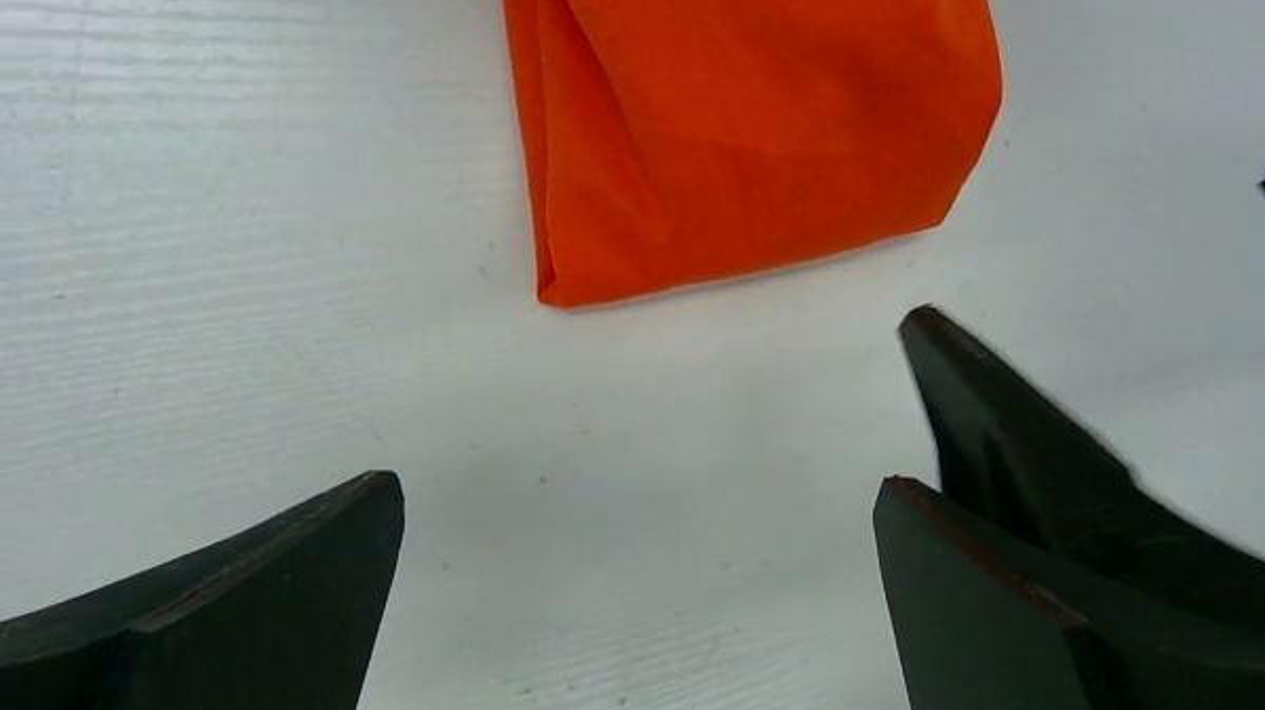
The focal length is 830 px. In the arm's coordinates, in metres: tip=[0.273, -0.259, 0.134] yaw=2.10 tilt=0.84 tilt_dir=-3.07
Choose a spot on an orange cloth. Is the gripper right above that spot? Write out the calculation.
Orange cloth: pixel (755, 60)
Going straight down, the gripper lands at: (486, 402)
Offset right in the image: about 0.062 m
Offset up in the image: about 0.095 m
Image right, in the arm's axes = (cos(yaw), sin(yaw)) = (cos(2.10), sin(2.10)) = (-0.505, 0.863)
Image up, in the arm's axes = (-sin(yaw), cos(yaw)) = (-0.863, -0.505)
Move = offset right * image right + offset up * image up = 0.062 * (-0.505, 0.863) + 0.095 * (-0.863, -0.505) = (-0.113, 0.006) m
Goal = tip + move = (0.273, -0.259) + (-0.113, 0.006) = (0.160, -0.253) m
Length of the move = sqrt((-0.113)^2 + 0.006^2) = 0.113 m
Lined up (within 0.02 m)? 0.113 >= 0.02, so no
